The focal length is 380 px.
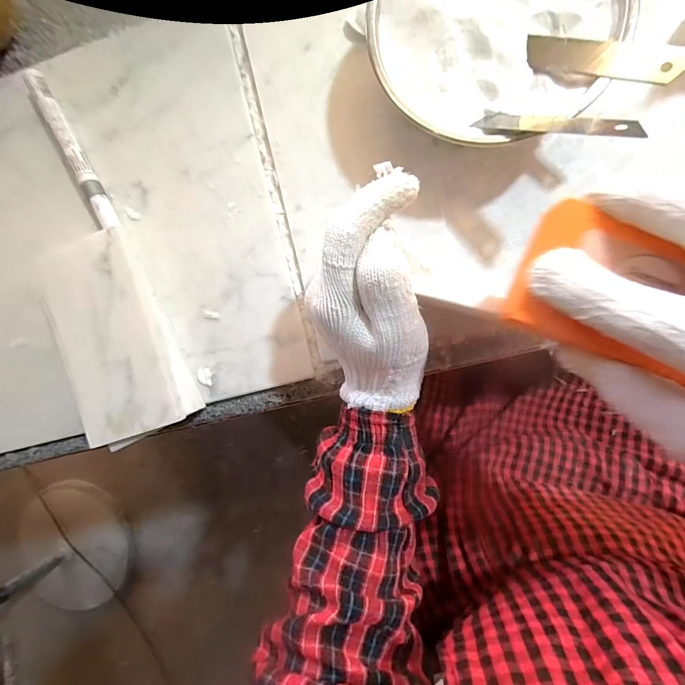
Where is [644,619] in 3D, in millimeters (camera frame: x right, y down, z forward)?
(142, 130, 177)

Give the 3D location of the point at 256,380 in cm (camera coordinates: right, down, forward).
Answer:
(-6.7, 3.0, 29.4)

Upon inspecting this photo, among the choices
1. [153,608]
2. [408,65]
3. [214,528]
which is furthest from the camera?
[153,608]

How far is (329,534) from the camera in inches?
9.04

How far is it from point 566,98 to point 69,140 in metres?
0.355

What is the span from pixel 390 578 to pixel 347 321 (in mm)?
158

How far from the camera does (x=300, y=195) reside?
0.944 ft

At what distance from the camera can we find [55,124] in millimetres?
294

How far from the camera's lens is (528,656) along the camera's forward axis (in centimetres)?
17.0

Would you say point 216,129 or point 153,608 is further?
point 153,608

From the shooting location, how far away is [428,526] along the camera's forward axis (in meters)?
0.344

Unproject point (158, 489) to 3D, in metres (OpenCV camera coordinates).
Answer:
(-0.603, 0.482, 1.235)

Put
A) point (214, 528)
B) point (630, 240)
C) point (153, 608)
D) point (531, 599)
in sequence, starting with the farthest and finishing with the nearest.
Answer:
point (153, 608) → point (214, 528) → point (531, 599) → point (630, 240)

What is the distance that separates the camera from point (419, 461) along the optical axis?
23.7cm

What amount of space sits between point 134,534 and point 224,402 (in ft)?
3.874

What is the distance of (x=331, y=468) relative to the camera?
0.769 feet

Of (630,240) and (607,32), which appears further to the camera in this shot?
(607,32)

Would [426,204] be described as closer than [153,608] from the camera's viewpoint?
Yes

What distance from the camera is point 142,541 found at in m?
1.184

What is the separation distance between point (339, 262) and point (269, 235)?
12.0 cm

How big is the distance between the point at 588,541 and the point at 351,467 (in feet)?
0.649

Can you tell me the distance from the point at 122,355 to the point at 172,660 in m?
1.454

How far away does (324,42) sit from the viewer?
0.925 ft
